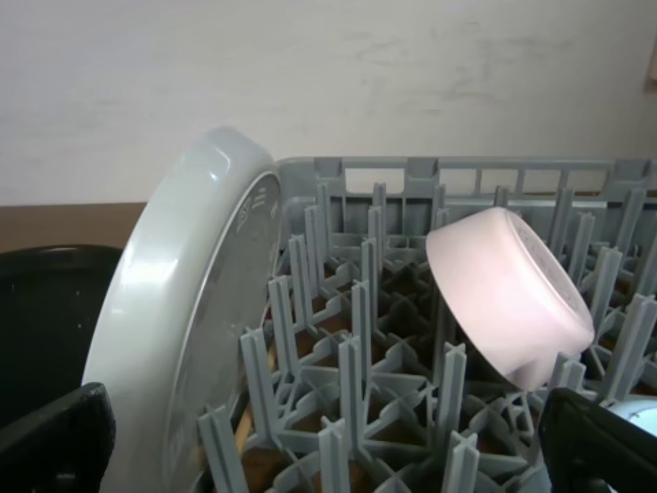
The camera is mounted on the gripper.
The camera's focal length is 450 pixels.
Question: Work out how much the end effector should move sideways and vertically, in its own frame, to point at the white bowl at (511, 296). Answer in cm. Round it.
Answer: Right: 10 cm and down: 6 cm.

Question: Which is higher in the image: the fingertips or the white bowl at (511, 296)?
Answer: The white bowl at (511, 296).

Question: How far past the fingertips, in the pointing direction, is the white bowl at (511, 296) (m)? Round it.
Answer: 0.14 m.

